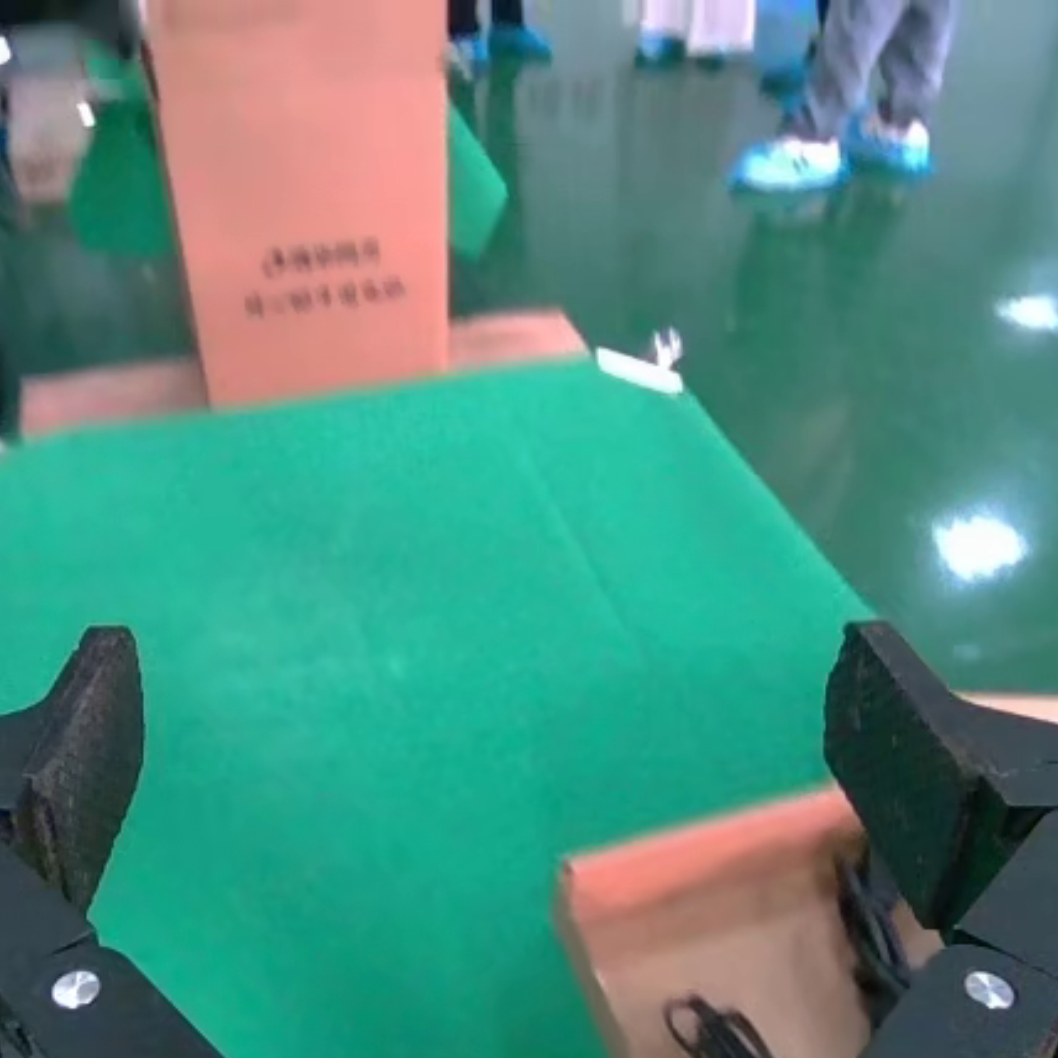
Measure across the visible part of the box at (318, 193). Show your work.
True span ≈ 39.6 cm
Opposite edges: (173, 204), (446, 185)
Span in the image = √((446 - 173)² + (204 - 185)²) = 274 px
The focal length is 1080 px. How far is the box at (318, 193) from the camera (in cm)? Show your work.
Distance = focal length × true span / span in the image = 1080 × 39.6 / 274 = 156.1 cm
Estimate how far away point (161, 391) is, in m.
2.08
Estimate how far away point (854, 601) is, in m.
0.66
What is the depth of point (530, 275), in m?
2.54
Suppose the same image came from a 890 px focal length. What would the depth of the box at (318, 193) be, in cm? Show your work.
Distance = focal length × true span / span in the image = 890 × 39.6 / 274 = 128.6 cm
